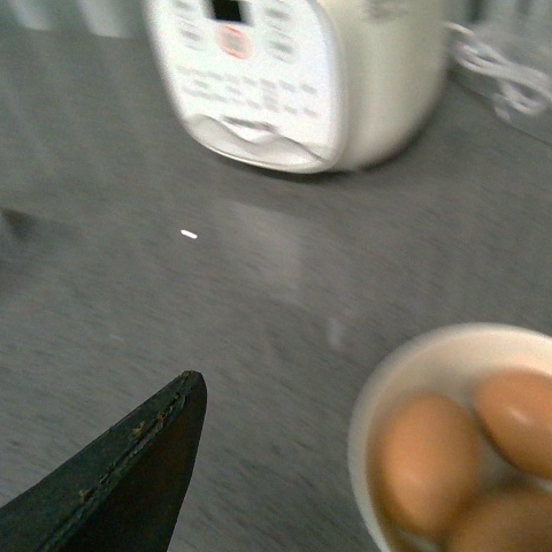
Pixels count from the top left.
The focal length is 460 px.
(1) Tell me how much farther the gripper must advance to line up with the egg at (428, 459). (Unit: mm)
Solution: 48 millimeters
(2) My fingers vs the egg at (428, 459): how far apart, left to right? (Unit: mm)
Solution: right 25 millimeters
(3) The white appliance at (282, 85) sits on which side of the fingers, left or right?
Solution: left
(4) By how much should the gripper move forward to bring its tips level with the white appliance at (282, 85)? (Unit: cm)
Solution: 26.0 centimeters
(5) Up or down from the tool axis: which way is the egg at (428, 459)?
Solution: down
